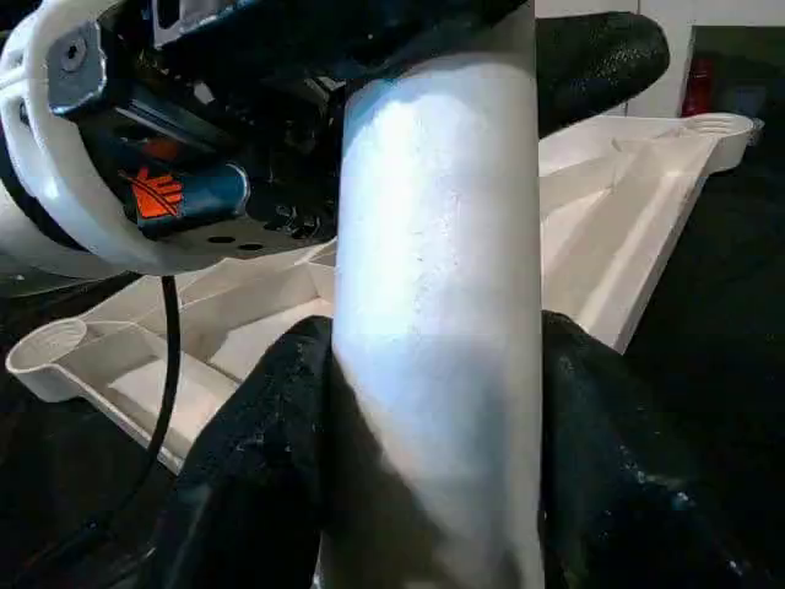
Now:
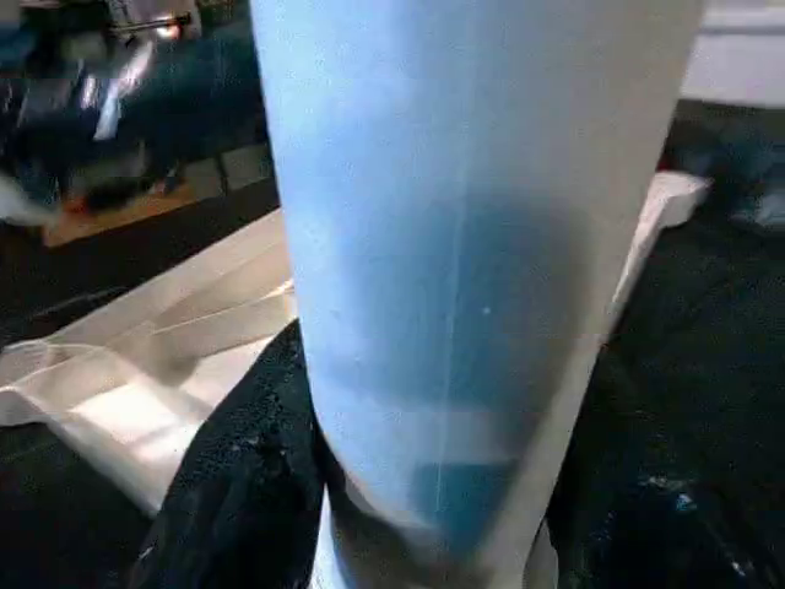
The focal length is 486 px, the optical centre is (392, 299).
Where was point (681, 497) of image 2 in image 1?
on the gripper
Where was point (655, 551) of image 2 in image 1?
on the gripper
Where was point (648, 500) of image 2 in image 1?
on the gripper
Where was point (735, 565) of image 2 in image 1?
on the gripper
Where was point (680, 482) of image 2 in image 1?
on the gripper
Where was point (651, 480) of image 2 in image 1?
on the gripper
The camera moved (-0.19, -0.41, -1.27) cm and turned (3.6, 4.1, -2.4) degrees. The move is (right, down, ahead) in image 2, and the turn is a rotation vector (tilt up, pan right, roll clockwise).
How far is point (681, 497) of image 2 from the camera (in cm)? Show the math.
Same point in image 1: it moves with the camera, so can't triangulate
Estimated depth ≈ 6.1 cm
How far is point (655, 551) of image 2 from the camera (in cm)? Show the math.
Same point in image 1: it moves with the camera, so can't triangulate
Estimated depth ≈ 6.2 cm
